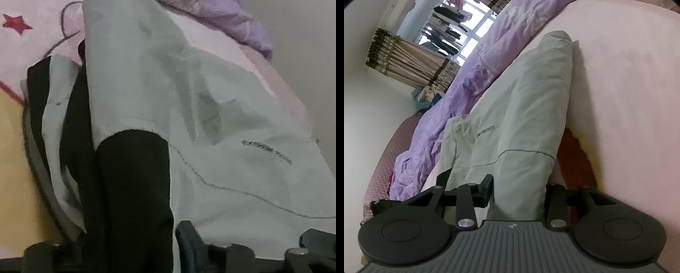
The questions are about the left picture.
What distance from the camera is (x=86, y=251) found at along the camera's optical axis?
107mm

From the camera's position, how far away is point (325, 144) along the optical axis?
4.050 feet

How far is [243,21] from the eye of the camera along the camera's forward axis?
0.64 metres

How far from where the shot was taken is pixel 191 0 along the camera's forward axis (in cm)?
51.1

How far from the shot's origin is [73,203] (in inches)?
5.26

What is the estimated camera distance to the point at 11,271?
0.284ft

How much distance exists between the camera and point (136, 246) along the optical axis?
113 mm

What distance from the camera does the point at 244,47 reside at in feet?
2.15

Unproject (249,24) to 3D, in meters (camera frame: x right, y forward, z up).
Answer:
(0.164, 0.663, 0.222)

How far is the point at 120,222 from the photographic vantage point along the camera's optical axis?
11.7cm
